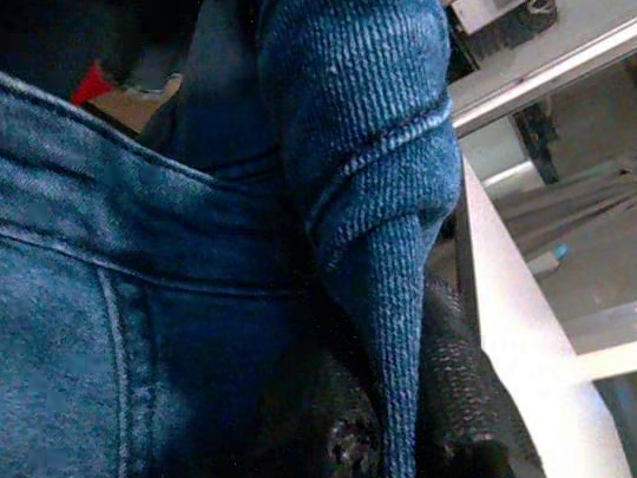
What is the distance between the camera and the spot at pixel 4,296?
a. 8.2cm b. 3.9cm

a. 8.2cm

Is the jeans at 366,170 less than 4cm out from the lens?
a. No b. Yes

a. No

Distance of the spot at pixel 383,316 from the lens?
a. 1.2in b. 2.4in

b. 2.4in

